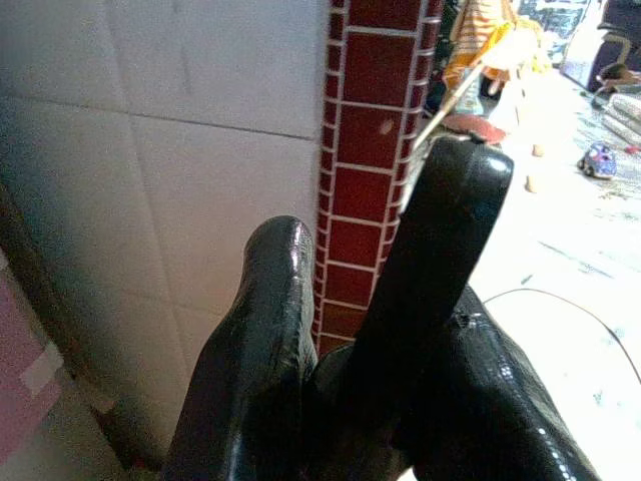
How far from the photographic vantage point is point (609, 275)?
1366 mm

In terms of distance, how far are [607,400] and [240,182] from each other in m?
1.074

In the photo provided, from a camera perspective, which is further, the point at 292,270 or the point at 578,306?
the point at 578,306

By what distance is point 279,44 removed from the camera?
0.294 meters

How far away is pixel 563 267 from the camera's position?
1.388m

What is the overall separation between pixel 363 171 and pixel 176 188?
187mm

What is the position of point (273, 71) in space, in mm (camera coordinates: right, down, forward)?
(-37, -126, 307)

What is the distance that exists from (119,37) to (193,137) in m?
0.092

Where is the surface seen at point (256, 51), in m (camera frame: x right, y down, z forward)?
(-0.048, -0.139, 0.301)

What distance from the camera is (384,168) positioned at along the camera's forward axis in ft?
1.060

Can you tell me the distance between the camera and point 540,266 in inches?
54.58

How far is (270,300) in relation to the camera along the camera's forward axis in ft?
0.229

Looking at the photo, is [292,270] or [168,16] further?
[168,16]

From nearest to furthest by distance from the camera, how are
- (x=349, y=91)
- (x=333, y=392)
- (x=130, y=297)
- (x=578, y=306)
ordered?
(x=333, y=392) → (x=349, y=91) → (x=130, y=297) → (x=578, y=306)

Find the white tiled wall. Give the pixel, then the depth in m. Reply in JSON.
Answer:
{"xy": [191, 119], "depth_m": 0.348}

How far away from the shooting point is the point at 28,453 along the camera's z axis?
1.393 ft

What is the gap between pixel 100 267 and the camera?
49.3 centimetres

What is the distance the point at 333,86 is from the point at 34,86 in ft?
0.895
